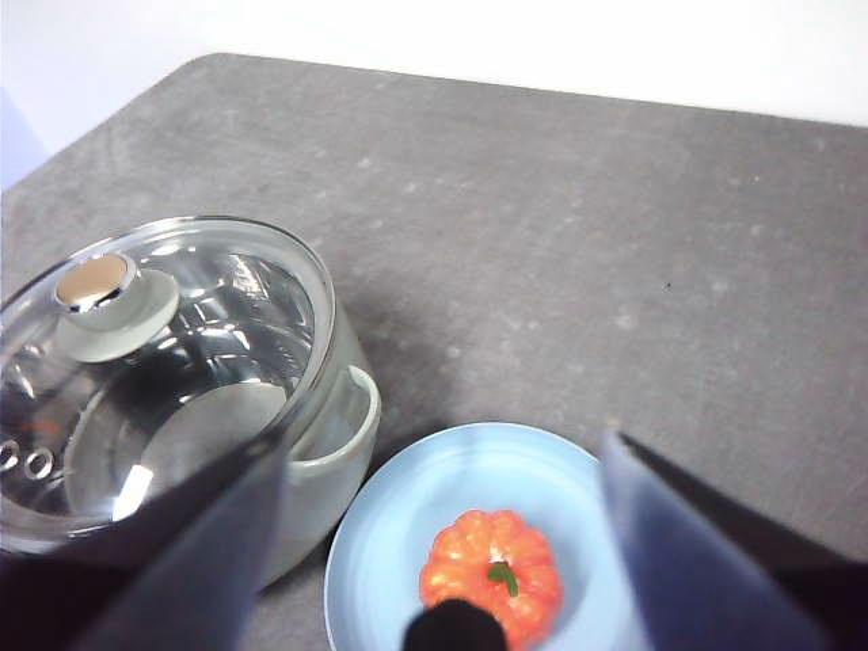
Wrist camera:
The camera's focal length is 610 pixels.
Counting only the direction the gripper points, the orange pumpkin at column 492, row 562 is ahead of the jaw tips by 149 mm.
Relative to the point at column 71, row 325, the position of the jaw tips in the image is lower.
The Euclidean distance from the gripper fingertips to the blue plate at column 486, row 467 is 306 mm.
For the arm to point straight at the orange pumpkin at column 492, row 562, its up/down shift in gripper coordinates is 169 mm down.
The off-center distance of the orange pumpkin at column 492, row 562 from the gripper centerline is 27 mm to the right.
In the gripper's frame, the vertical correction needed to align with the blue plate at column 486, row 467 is 177 mm down.
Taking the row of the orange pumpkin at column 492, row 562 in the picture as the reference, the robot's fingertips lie above it.
